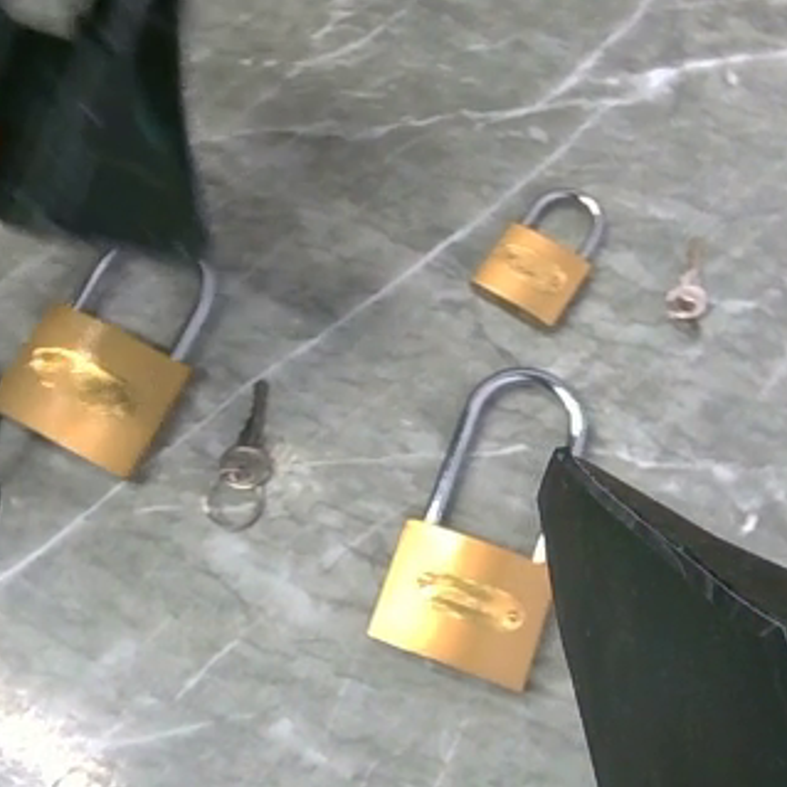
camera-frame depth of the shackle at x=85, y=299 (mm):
405
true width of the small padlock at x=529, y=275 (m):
0.036
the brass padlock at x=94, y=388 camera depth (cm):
37.5
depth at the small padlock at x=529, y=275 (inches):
14.8
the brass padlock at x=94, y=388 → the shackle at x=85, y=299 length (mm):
48
